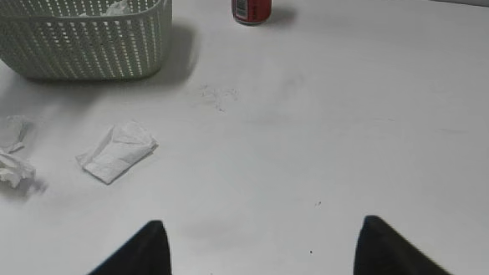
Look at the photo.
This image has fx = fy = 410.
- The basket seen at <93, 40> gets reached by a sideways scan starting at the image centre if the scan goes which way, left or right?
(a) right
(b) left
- (b)
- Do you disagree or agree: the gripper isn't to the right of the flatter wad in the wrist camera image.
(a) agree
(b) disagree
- (b)
